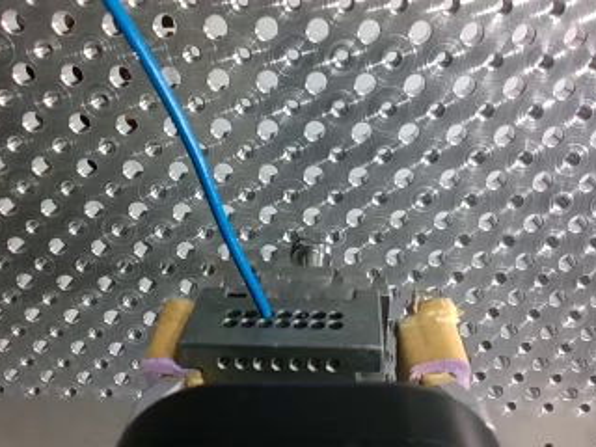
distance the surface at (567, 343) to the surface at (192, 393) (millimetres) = 249
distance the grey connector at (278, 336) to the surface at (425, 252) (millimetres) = 146
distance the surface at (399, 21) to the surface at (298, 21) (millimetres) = 39
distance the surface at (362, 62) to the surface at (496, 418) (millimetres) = 206
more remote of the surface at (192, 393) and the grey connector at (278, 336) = grey connector at (278, 336)
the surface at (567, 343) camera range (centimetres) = 28.3
